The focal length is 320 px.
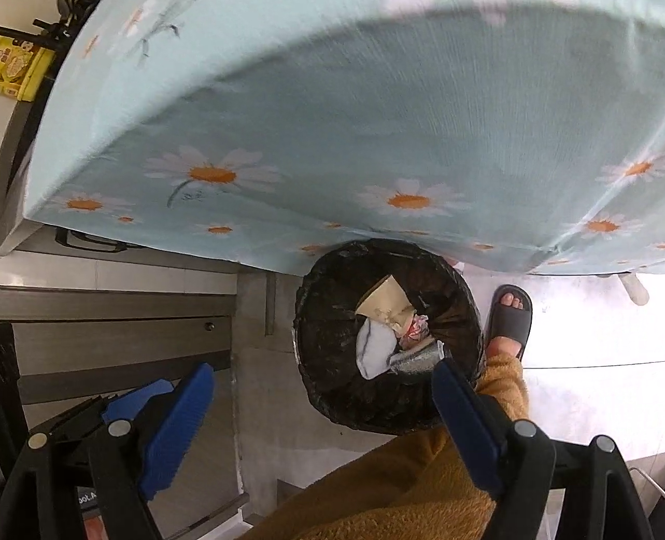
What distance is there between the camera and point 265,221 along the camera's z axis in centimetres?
25.4

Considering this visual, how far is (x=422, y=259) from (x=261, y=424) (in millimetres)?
978

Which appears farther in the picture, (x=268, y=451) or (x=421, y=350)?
(x=268, y=451)

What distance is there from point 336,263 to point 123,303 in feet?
2.111

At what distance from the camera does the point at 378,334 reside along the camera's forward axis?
0.449m

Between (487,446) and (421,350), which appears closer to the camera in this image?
(487,446)

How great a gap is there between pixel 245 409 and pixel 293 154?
1.180 meters

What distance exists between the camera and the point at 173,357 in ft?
2.866

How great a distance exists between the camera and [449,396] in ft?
0.300

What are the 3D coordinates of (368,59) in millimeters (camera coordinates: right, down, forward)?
(8, -45, 57)

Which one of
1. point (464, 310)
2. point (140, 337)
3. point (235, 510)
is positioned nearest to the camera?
point (464, 310)

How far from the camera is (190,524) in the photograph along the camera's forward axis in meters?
0.830

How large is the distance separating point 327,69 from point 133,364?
3.025 ft

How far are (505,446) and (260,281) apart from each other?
42.39 inches

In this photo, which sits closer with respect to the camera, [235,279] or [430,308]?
[430,308]

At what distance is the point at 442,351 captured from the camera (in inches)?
15.62

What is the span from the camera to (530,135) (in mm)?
76

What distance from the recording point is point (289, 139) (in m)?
0.097

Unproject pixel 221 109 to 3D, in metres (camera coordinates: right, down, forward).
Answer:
(-0.030, -0.045, 0.076)

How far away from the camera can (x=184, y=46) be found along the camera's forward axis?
2.59 inches

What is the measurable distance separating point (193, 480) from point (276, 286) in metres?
0.788

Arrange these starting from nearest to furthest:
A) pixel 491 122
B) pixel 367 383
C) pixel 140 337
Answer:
pixel 491 122
pixel 367 383
pixel 140 337

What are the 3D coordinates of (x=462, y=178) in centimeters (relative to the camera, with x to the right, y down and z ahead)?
(5.3, -3.8, 12.0)
